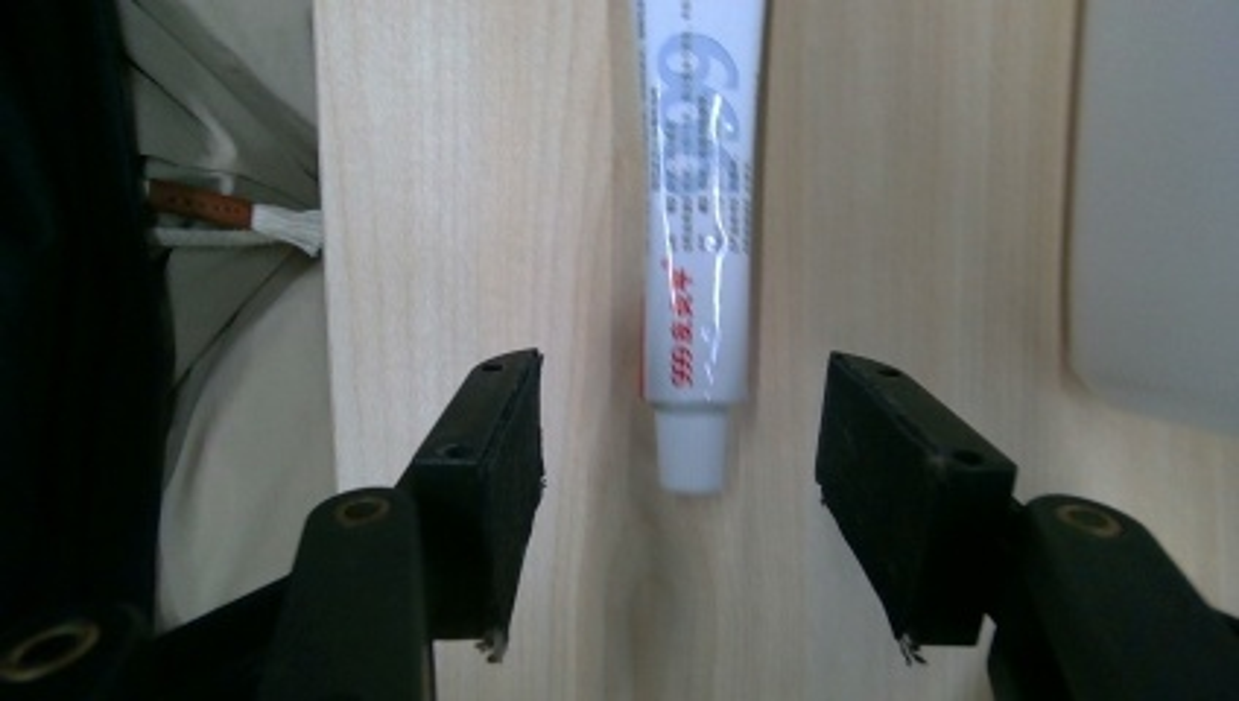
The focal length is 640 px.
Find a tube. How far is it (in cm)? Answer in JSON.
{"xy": [699, 36], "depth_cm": 12.4}
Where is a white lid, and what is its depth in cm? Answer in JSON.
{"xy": [691, 430], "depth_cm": 12.6}
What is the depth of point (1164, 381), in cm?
11.7
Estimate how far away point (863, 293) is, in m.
0.142
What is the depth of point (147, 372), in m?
0.211
